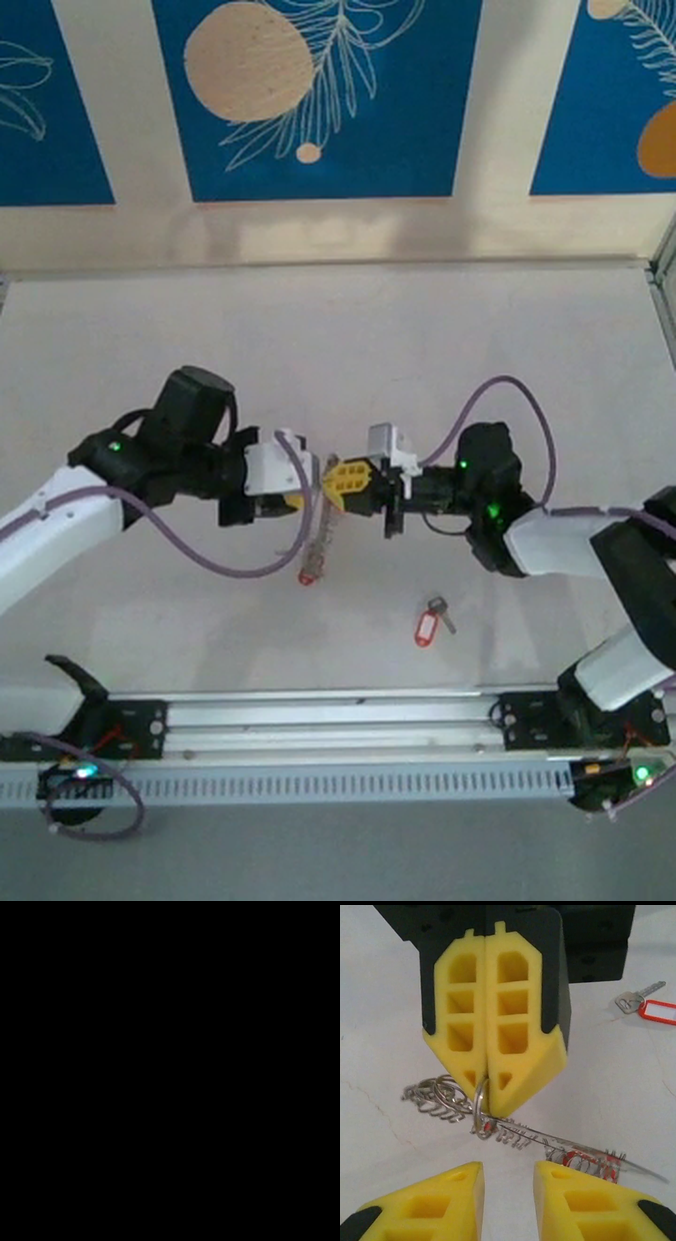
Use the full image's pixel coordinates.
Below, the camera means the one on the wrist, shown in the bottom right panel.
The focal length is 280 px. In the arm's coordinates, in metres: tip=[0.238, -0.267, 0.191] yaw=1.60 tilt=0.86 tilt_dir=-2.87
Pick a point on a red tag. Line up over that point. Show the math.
Red tag: at (663, 1013)
Spot straight below the gripper: (561, 1179)
Offset right in the image ≈ 0.116 m
Offset up in the image ≈ 0.153 m
Image right, in the arm's axes = (cos(yaw), sin(yaw)) = (cos(1.60), sin(1.60)) = (-0.029, 1.000)
Image up, in the arm's axes = (-sin(yaw), cos(yaw)) = (-1.000, -0.029)
Move = offset right × image right + offset up × image up = 0.116 × (-0.029, 1.000) + 0.153 × (-1.000, -0.029) = (-0.156, 0.112) m
New position = tip + move = (0.238, -0.267) + (-0.156, 0.112) = (0.082, -0.155) m
Distance to move = √((-0.156)² + 0.112²) = 0.192 m
Lined up before moving (within 0.02 m)? 0.192 ≥ 0.02, so no
